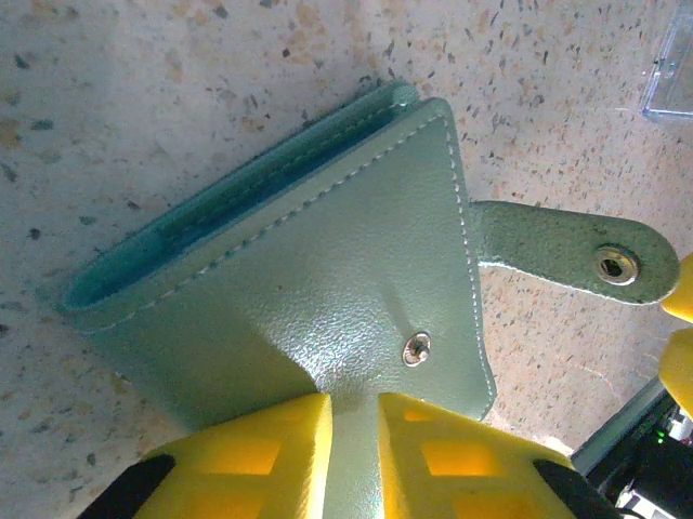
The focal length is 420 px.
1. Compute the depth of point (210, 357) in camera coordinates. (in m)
About 0.069 metres
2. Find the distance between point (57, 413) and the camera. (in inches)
About 2.9 inches
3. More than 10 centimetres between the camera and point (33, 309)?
No
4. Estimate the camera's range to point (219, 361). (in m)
About 0.070 metres
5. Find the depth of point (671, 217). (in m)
About 0.243 metres
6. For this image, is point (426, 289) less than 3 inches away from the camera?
No
